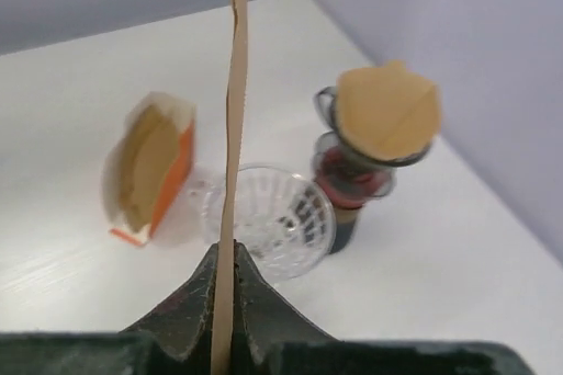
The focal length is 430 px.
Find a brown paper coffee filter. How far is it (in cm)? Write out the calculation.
Location: (386, 111)
Endpoints: (337, 121), (440, 101)
Size in pixels = √((440 - 337)² + (121 - 101)²) = 105 px
Real size ≈ 9.8 cm
Distance from the camera = focal length × real size / size in pixels = 430 × 9.8 / 105 = 40.1 cm
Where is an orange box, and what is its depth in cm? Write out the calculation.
Location: (147, 168)
Endpoints: (113, 234), (181, 98)
Size in pixels = √((181 - 113)² + (234 - 98)²) = 152 px
Real size ≈ 18.8 cm
Distance from the camera = focal length × real size / size in pixels = 430 × 18.8 / 152 = 53.2 cm
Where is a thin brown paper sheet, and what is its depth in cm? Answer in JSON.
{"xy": [223, 295], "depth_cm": 9.8}
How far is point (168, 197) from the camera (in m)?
0.55
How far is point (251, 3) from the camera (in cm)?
84.3
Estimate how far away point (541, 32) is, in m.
0.54
